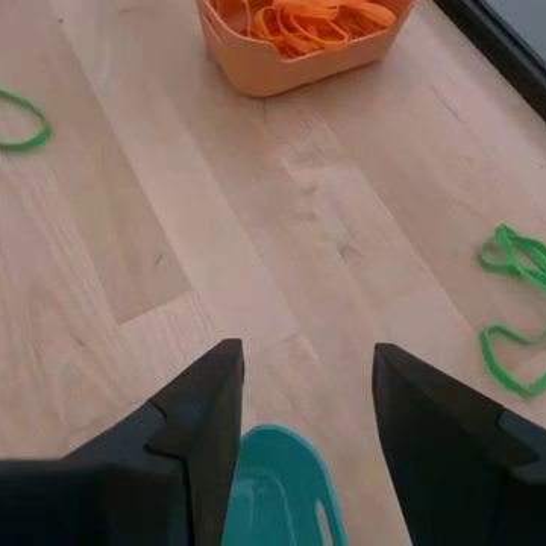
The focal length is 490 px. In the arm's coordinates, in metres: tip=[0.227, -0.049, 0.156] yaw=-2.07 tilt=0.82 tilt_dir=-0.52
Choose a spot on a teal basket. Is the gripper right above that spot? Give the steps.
Teal basket: at (282, 510)
Where the gripper would land: (287, 431)
Offset right in the image ~ 0.001 m
Offset up in the image ~ -0.029 m
Image right, in the arm's axes = (cos(yaw), sin(yaw)) = (cos(-2.07), sin(-2.07)) = (-0.479, -0.878)
Image up, in the arm's axes = (-sin(yaw), cos(yaw)) = (0.878, -0.479)
Move = offset right * image right + offset up * image up = 0.001 * (-0.479, -0.878) + (-0.029) * (0.878, -0.479) = (-0.026, 0.013) m
New position = tip + move = (0.227, -0.049) + (-0.026, 0.013) = (0.201, -0.036) m
Distance to move = sqrt((-0.026)**2 + 0.013**2) = 0.029 m
Lined up (within 0.02 m)? 0.029 >= 0.02, so no
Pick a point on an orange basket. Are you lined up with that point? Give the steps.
Orange basket: at (266, 75)
Where the gripper would land: (287, 431)
Offset right in the image ~ -0.009 m
Offset up in the image ~ 0.236 m
Image right, in the arm's axes = (cos(yaw), sin(yaw)) = (cos(-2.07), sin(-2.07)) = (-0.479, -0.878)
Image up, in the arm's axes = (-sin(yaw), cos(yaw)) = (0.878, -0.479)
Move = offset right * image right + offset up * image up = -0.009 * (-0.479, -0.878) + 0.236 * (0.878, -0.479) = (0.212, -0.105) m
New position = tip + move = (0.227, -0.049) + (0.212, -0.105) = (0.439, -0.154) m
Distance to move = sqrt(0.212**2 + (-0.105)**2) = 0.237 m
Lined up (within 0.02 m)? 0.237 >= 0.02, so no
